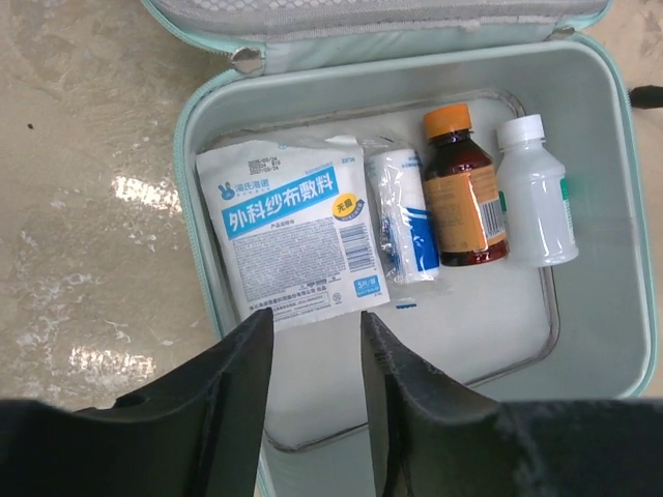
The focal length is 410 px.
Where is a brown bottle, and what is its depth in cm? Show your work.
Location: (459, 176)
Endpoints: (446, 106), (474, 264)
Apparent size = sqrt((474 - 446)**2 + (264 - 106)**2) = 160 px
Actual size ~ 9.8 cm
Distance from the camera = focal length * actual size / apparent size = 410 * 9.8 / 160 = 25.1 cm
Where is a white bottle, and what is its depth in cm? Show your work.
Location: (530, 175)
Endpoints: (522, 117), (545, 265)
Apparent size = sqrt((545 - 522)**2 + (265 - 117)**2) = 150 px
Actual size ~ 9.7 cm
Distance from the camera = focal length * actual size / apparent size = 410 * 9.7 / 150 = 26.5 cm
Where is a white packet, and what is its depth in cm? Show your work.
Location: (288, 207)
Endpoints: (275, 142), (318, 320)
Apparent size = sqrt((318 - 275)**2 + (320 - 142)**2) = 183 px
Actual size ~ 10.7 cm
Distance from the camera = focal length * actual size / apparent size = 410 * 10.7 / 183 = 24.0 cm
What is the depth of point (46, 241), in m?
0.22
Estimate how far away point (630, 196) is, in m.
0.24
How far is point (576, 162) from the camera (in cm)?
26.4
